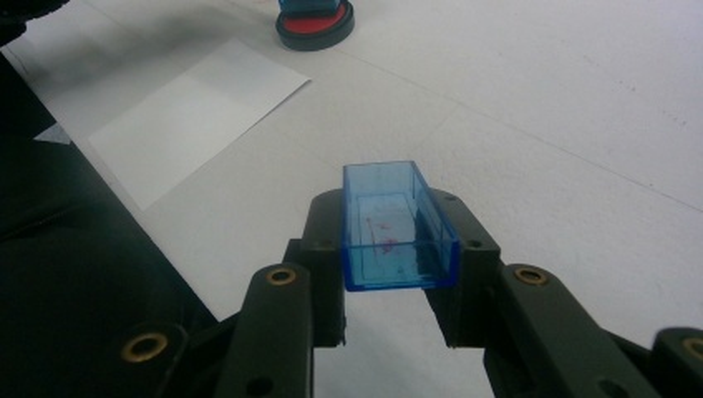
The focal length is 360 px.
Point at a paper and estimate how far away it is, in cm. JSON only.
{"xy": [166, 136], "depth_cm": 27.1}
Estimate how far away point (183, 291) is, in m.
0.21
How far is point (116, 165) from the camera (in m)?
0.26
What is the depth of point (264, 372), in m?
0.05
